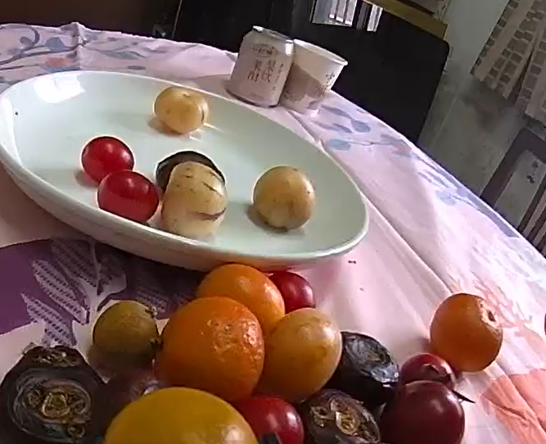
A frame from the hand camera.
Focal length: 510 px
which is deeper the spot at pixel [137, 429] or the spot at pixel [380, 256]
The spot at pixel [380, 256] is more distant.

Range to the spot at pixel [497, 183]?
Close to 1042 mm.

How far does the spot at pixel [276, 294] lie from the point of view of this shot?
That's 226 mm.

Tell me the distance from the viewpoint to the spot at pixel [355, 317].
That's 287 mm.

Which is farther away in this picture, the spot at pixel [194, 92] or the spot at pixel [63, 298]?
Looks like the spot at pixel [194, 92].

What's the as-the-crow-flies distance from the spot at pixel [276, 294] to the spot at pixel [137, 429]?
They're about 136 mm apart.

